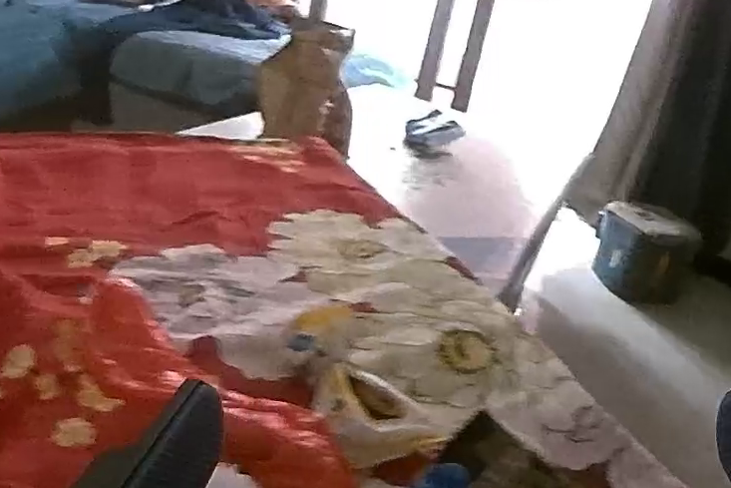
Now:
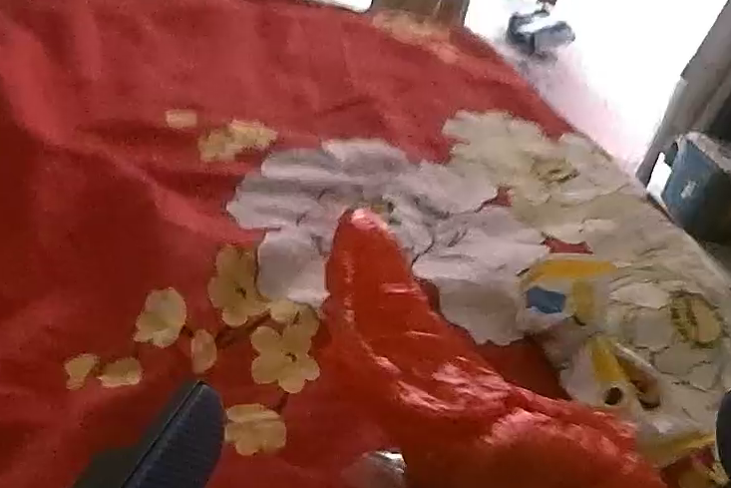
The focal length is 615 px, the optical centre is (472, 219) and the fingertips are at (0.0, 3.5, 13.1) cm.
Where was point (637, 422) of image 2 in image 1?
[353, 424]
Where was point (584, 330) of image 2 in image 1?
[326, 361]
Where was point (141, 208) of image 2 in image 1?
[16, 300]
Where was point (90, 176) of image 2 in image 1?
out of view
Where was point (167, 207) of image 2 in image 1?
[34, 299]
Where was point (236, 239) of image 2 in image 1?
[78, 316]
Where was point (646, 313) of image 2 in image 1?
[411, 349]
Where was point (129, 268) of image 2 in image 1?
[4, 337]
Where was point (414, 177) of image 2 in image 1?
[231, 268]
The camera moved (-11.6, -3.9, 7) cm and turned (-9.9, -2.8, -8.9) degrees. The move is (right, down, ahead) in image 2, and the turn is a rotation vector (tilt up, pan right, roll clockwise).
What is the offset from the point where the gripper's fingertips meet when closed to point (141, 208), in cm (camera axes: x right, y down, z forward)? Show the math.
Same point in image 1: (16, 300)
Lens distortion: significant, but it mostly cancels in the depth
Without the rotation = (16, 300) rotated by (9.9, 2.8, 8.9) degrees = (61, 126)
Shift in y = 126 − 208 = -82 px
Pixels from centre = 126 − 219 = -93 px
Depth = (focal length × move down − pixels from centre × move ahead) / shift = (615 × (-3.9) − (-93) × 7) / (-82) = (-2398.5 − (-651)) / (-82) = -1747.5 / (-82) = 21.3 cm
Right of the camera ≈ -12.8 cm
Down from the camera ≈ -0.5 cm
From the fingertips = (right, down, depth) − fingertips = (-12.8, -0.5, 21.3) − (0.0, 3.5, 13.1) = (-12.8, -4.0, 8.2) cm
Between the fingers? no
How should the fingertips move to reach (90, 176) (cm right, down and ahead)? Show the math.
Same point in image 1: out of view, so can't triangulate
Depth ≈ 22.6 cm
Right of the camera ≈ -16.4 cm
Down from the camera ≈ -1.9 cm
From the fingertips = (right, down, depth) − fingertips = (-16.4, -1.9, 22.6) − (0.0, 3.5, 13.1) = (-16.4, -5.4, 9.5) cm
Between the fingers? no
